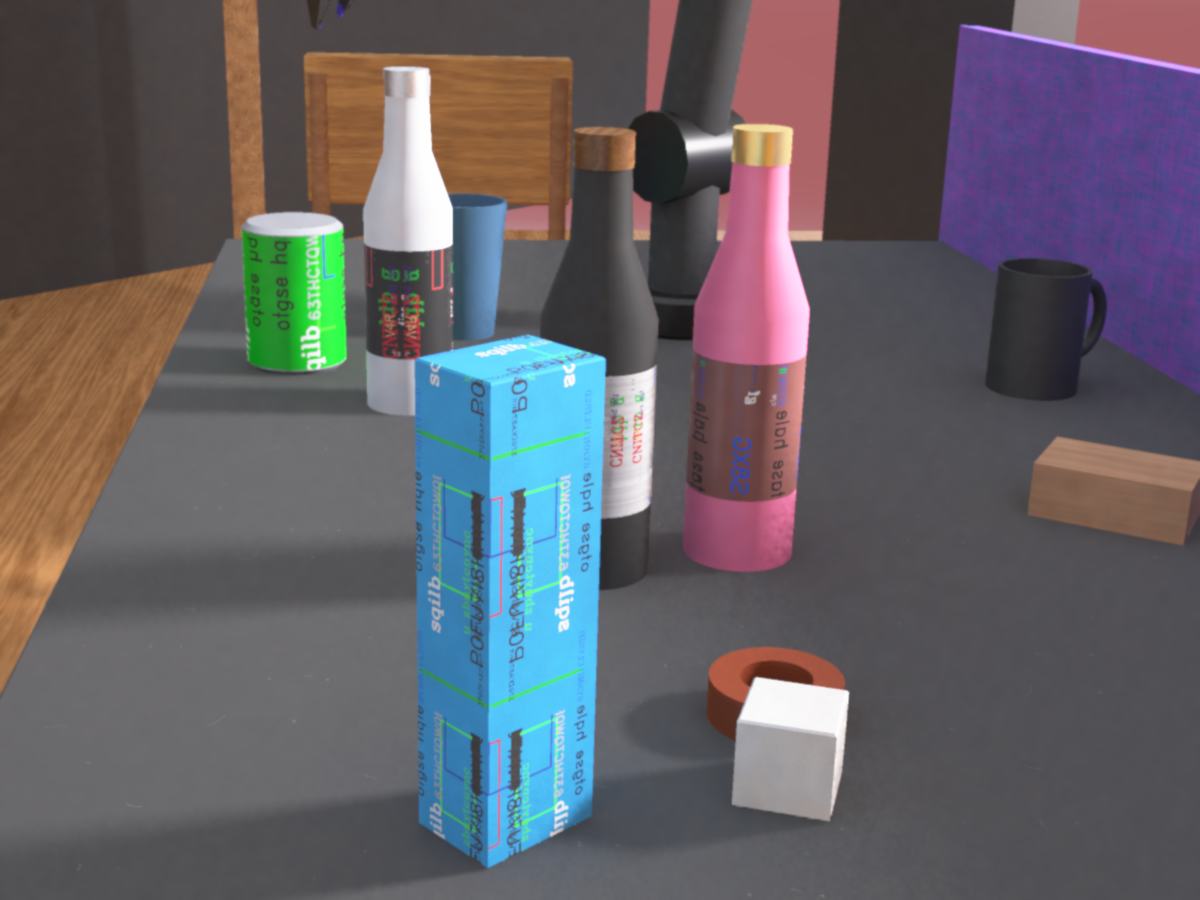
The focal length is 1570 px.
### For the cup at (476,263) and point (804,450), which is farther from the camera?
the cup at (476,263)

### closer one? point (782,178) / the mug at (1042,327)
Looks like point (782,178).

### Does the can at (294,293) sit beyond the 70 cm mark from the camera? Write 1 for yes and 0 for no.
1

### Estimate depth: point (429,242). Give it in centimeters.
Maybe 104.8 cm.

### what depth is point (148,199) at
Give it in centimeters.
It's roughly 468.7 cm from the lens.

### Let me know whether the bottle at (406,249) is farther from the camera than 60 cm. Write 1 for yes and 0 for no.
1

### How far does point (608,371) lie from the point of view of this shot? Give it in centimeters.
About 77.2 cm from the camera.

